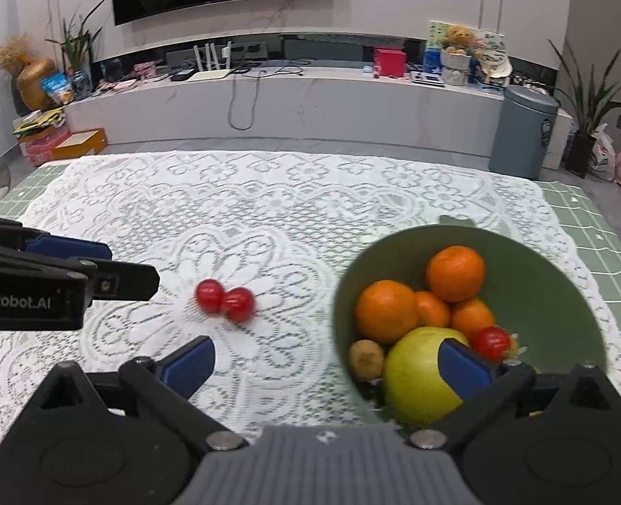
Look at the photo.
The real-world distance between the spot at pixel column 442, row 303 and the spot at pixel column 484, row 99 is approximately 144.1 centimetres.
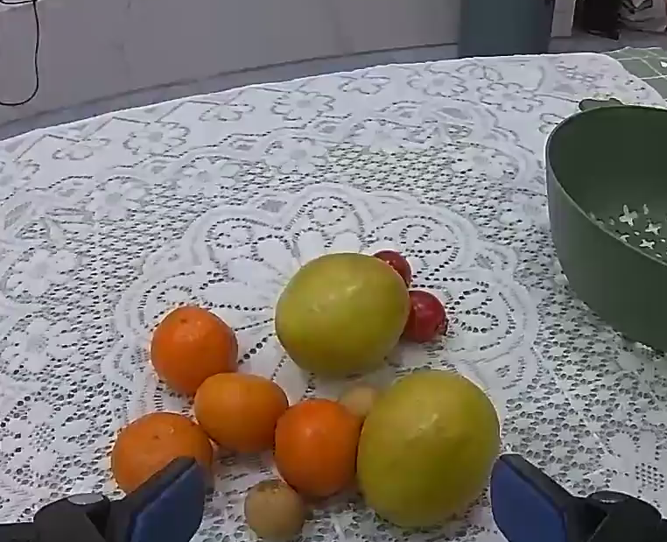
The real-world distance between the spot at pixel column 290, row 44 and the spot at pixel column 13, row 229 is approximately 132.6 centimetres.
